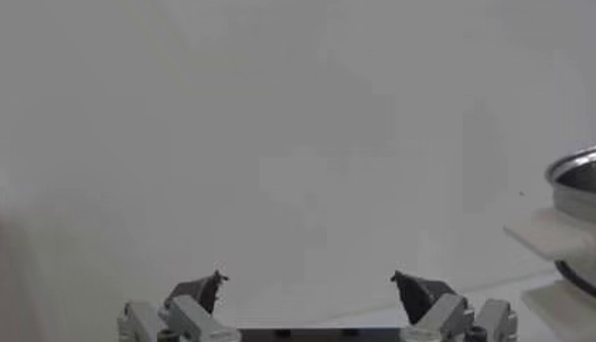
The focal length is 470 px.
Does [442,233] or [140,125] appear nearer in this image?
[140,125]

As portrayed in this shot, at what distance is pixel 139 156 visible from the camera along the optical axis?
2.145 feet

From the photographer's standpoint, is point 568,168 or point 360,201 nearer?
point 568,168

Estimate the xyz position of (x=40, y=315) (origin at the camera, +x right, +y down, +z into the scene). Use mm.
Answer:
(-388, 218, 682)

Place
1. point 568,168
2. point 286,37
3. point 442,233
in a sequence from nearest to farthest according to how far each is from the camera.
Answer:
1. point 568,168
2. point 286,37
3. point 442,233

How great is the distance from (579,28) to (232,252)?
1.962ft

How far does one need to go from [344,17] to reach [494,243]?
0.41m

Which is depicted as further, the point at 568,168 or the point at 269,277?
the point at 269,277

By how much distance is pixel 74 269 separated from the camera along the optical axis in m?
0.67

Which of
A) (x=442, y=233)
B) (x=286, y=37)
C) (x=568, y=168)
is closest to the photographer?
(x=568, y=168)

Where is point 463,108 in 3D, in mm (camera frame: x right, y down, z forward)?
(240, -91, 683)

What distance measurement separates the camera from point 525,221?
14.13 inches

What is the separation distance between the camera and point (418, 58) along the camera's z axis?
667mm

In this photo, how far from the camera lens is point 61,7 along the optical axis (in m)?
0.61

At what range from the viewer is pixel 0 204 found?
2.124 feet

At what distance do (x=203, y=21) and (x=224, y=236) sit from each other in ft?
1.00

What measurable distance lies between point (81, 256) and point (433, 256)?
20.77 inches

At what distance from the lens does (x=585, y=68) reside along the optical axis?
688 millimetres

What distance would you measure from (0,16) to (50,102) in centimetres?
12.8

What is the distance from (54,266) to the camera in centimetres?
67.0

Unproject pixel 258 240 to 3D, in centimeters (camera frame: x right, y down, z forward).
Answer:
(-6.0, 10.4, 69.0)

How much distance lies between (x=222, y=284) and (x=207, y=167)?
0.591 feet

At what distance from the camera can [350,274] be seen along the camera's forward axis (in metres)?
0.71
